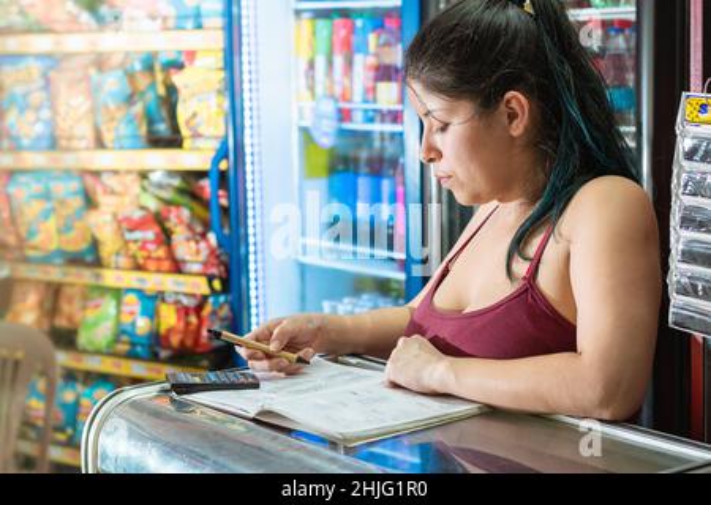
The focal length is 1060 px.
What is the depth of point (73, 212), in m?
4.188
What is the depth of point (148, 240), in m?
4.012
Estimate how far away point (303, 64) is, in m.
3.836
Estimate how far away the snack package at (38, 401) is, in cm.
433.2
